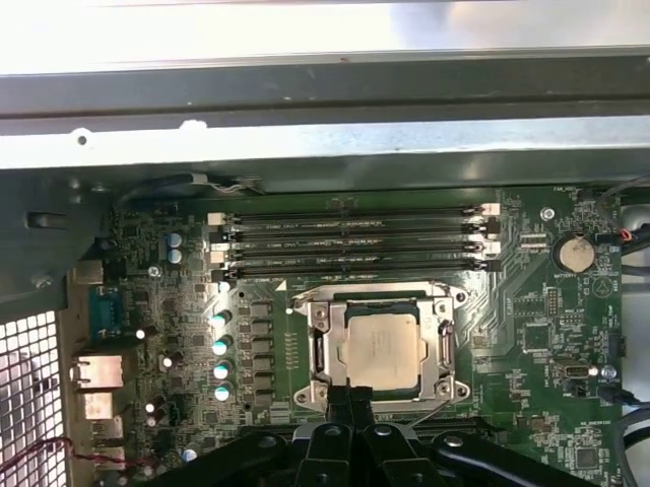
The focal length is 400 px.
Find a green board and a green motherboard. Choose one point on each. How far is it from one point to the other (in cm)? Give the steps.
Green board: pixel (531, 314), depth ~ 23.4 cm
Green motherboard: pixel (210, 278), depth ~ 23.1 cm
Offset in the image plane ~ 18.7 cm
Depth offset = 23.4 - 23.1 = 0.3 cm
Straight-line distance = sqrt(offset in the image plane**2 + depth offset**2) = sqrt(18.7**2 + 0.3**2) = 18.7 cm
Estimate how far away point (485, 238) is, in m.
0.22
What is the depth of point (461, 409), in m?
0.24
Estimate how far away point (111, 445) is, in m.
0.22
